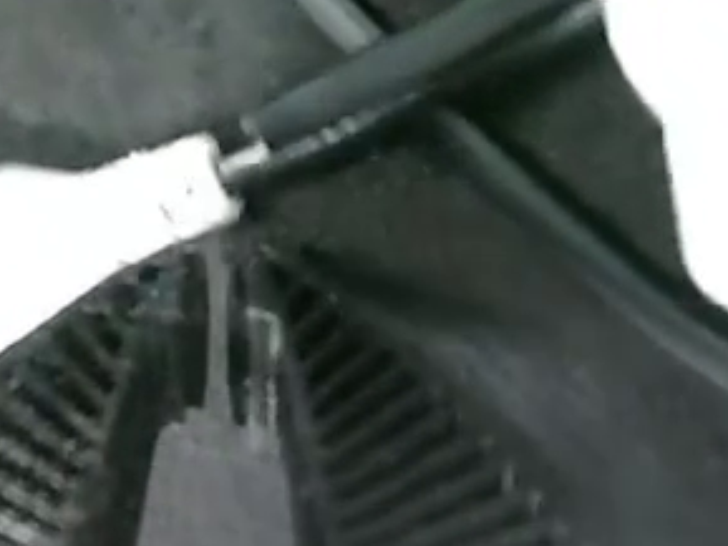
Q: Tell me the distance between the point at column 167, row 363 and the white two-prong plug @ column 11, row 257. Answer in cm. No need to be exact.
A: The distance is about 2 cm.
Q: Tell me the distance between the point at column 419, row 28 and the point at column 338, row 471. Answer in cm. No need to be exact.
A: The distance is about 4 cm.
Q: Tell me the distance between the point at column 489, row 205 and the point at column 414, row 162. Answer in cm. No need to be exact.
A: The distance is about 1 cm.
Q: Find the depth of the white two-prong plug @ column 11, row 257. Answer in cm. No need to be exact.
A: It's roughly 13 cm from the lens.
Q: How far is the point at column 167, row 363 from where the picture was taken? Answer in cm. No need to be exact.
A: 12 cm from the camera.
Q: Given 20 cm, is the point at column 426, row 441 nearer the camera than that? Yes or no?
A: yes
